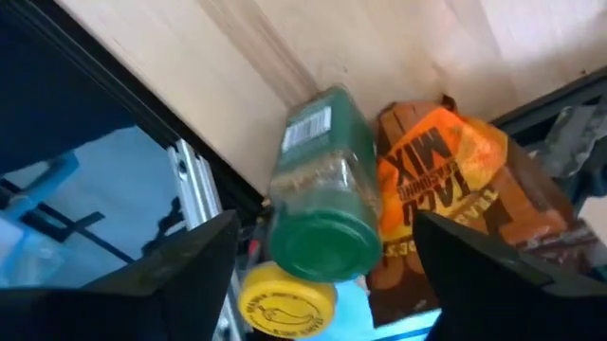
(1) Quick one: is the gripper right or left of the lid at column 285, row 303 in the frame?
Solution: right
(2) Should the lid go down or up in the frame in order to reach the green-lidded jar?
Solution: up
